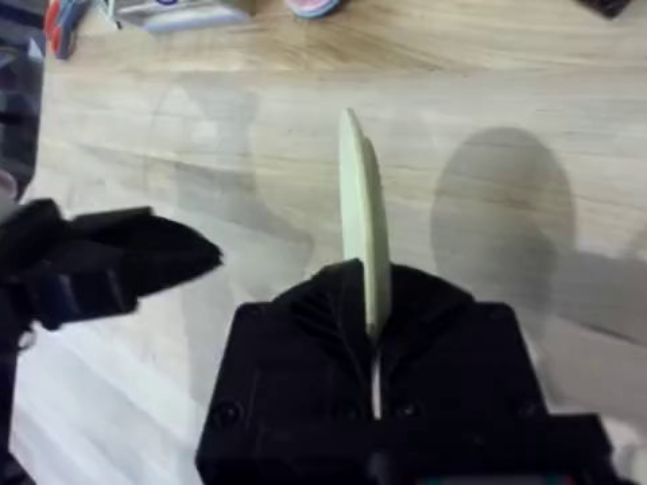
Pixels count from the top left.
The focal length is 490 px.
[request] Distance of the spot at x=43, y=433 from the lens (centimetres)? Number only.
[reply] 75
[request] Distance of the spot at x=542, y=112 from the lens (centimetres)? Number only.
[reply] 27
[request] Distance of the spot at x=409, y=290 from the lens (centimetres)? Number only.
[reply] 16
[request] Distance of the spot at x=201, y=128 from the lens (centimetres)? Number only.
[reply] 49
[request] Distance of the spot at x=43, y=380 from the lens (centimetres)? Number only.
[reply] 75
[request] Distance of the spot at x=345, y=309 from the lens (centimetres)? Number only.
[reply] 15
